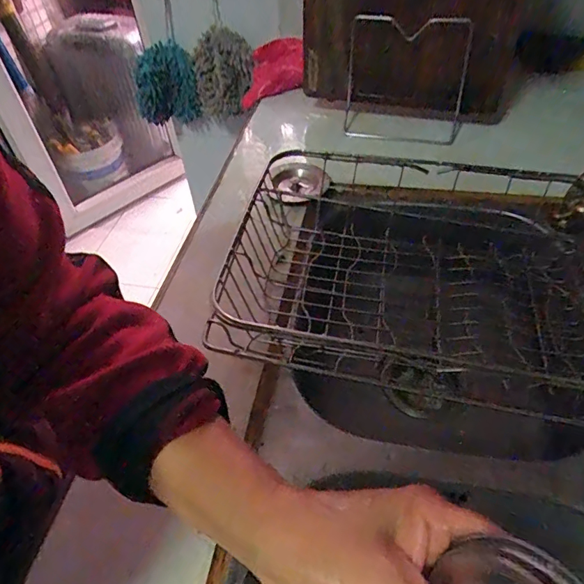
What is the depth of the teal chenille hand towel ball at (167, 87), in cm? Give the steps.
Endpoints: (160, 41), (160, 124)
Actual size ≈ 17.6 cm
Size in the image = 124 − 41 = 83 px
Focal length ≈ 460 px
Depth = focal length × actual size / size in the image = 460 × 17.6 / 83 = 97.5 cm
